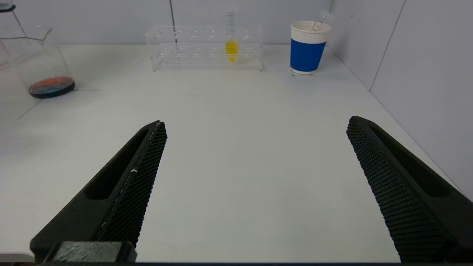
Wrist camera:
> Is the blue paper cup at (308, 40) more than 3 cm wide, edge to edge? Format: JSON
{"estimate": true}
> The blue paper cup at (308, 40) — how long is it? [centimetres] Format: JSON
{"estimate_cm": 10.8}
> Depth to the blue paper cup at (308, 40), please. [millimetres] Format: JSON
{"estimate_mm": 454}
